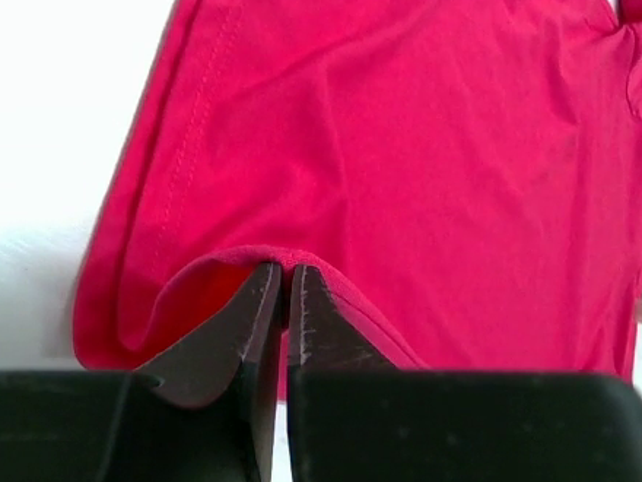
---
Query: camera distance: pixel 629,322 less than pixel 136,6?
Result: No
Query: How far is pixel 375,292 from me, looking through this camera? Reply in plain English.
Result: From the lens, pixel 375,292 is about 29.1 centimeters away.
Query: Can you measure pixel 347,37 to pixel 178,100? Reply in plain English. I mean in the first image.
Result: A straight line from pixel 347,37 to pixel 178,100 would be 9.5 centimeters long.
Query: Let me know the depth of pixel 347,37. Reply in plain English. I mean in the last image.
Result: Looking through the camera, pixel 347,37 is about 25.6 centimeters away.
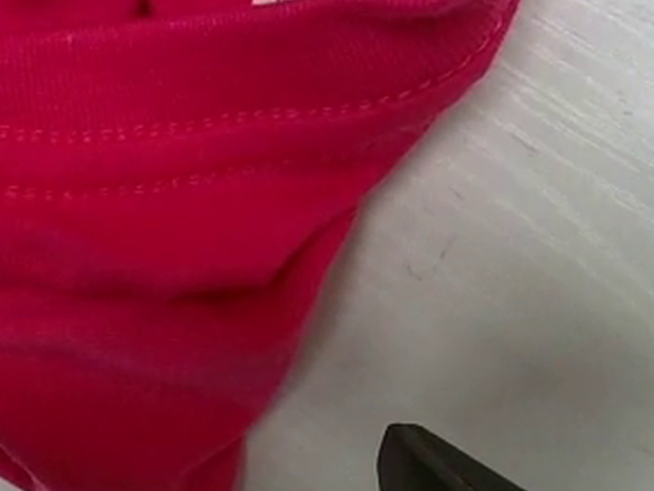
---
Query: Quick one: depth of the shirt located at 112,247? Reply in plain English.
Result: By my estimate, the shirt located at 112,247 is 13.2 centimeters from the camera.
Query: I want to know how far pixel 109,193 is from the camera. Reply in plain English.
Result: From the viewpoint of this photo, pixel 109,193 is 13.3 centimeters away.
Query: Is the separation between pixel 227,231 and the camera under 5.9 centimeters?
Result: No
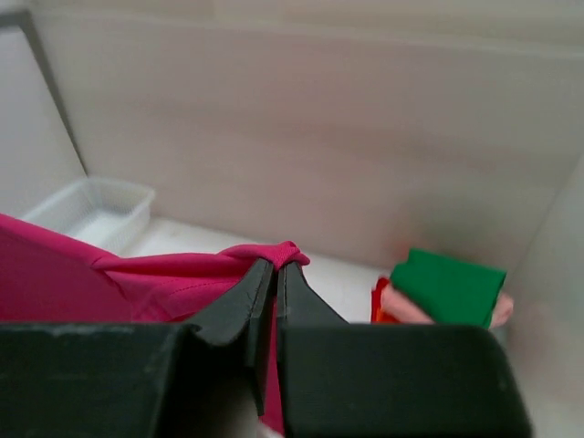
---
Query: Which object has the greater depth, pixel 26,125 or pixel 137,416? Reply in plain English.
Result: Between pixel 26,125 and pixel 137,416, the object deeper in the scene is pixel 26,125.
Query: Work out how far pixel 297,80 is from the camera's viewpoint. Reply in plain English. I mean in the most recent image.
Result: The range from the camera to pixel 297,80 is 68.9 centimeters.
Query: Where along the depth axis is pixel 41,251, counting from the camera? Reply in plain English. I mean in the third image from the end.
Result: In camera coordinates, pixel 41,251 has a depth of 17.4 centimeters.
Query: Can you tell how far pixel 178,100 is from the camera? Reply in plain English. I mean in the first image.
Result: In camera coordinates, pixel 178,100 has a depth of 19.8 centimeters.
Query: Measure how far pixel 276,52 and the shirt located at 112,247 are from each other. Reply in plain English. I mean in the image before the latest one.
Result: The 3D distance between pixel 276,52 and the shirt located at 112,247 comes to 3.7 centimeters.
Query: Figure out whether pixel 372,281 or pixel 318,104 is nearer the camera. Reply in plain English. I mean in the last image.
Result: Comparing pixel 318,104 and pixel 372,281, the smaller distance from the camera belongs to pixel 318,104.
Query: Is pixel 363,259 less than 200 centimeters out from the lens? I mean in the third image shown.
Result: Yes
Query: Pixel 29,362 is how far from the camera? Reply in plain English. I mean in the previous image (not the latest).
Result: The scene depth at pixel 29,362 is 13.6 centimeters.
